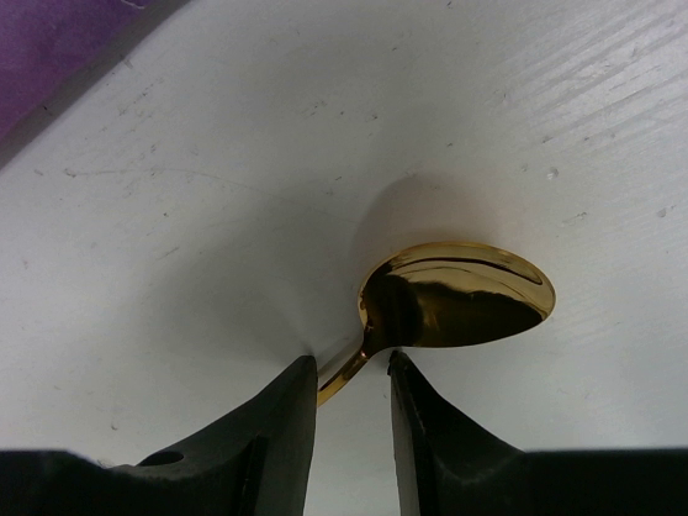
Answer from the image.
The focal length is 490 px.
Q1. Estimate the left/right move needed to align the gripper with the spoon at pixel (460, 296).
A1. Probably 1.1 inches right.

